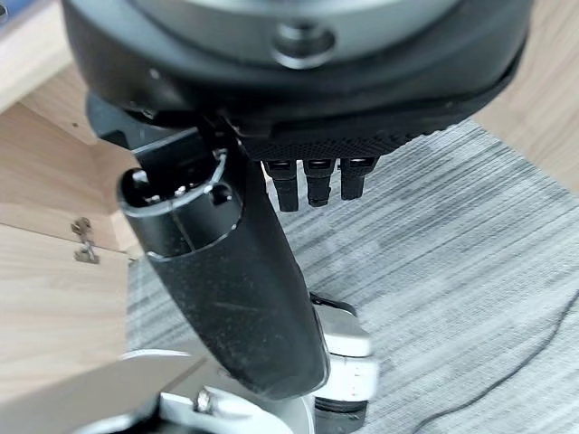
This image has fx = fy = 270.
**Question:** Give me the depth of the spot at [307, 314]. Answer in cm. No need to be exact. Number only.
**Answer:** 10

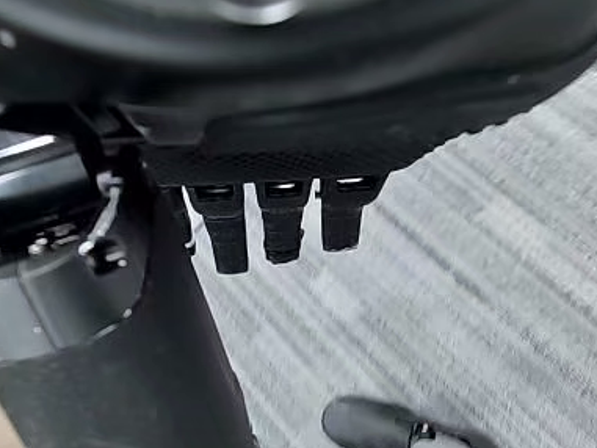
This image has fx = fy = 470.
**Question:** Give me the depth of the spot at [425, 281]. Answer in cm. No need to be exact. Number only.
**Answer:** 59

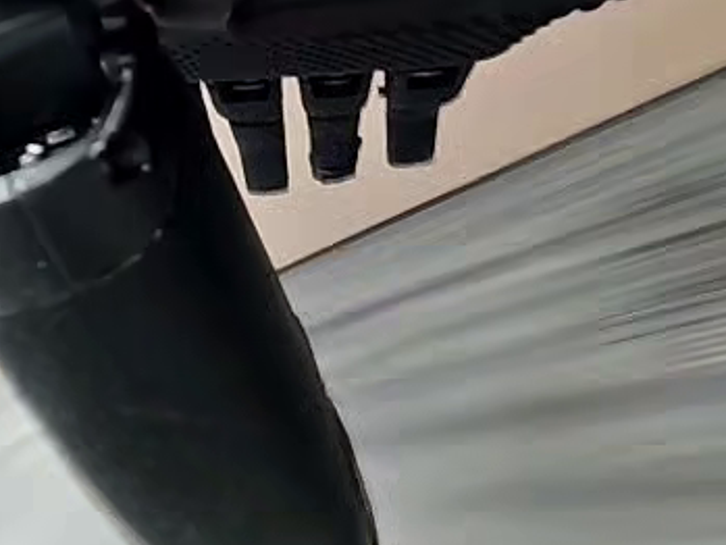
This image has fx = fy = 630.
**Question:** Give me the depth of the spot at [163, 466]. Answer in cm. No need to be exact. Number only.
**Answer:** 7

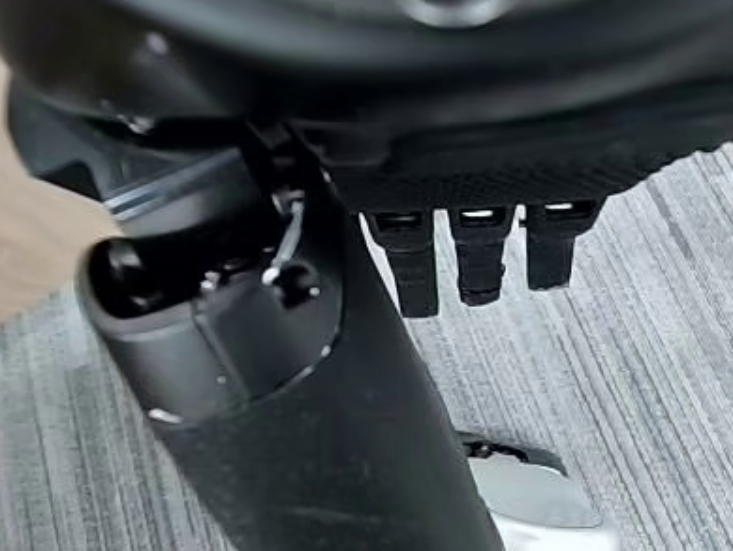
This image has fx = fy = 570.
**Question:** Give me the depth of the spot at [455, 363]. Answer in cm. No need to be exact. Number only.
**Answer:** 61

